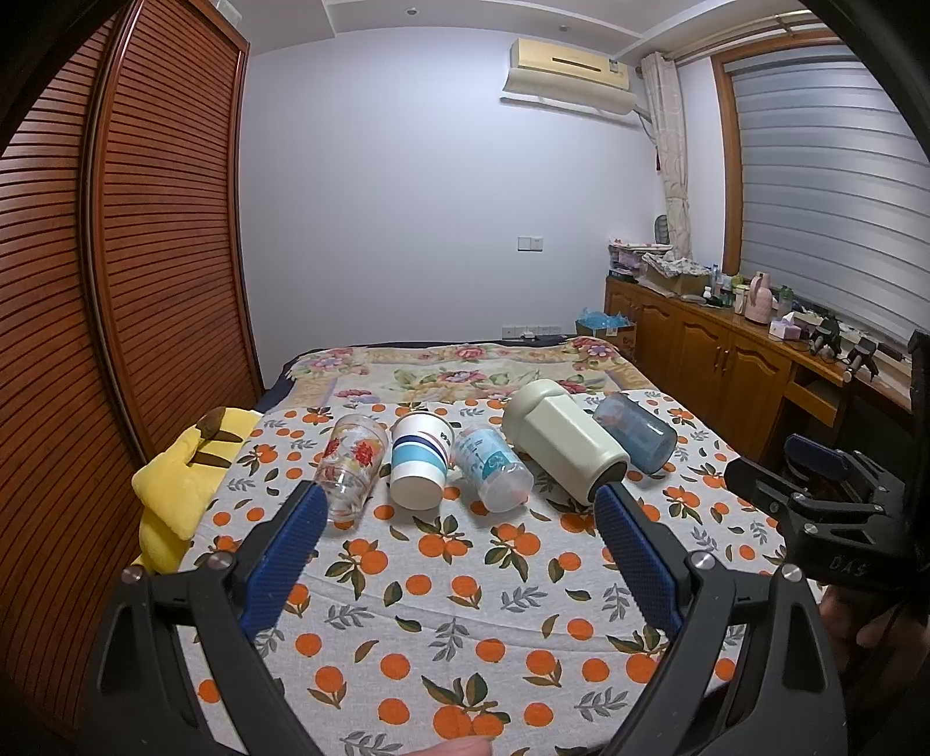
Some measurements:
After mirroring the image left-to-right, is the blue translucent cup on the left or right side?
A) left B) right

A

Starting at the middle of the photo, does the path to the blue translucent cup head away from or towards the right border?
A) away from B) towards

B

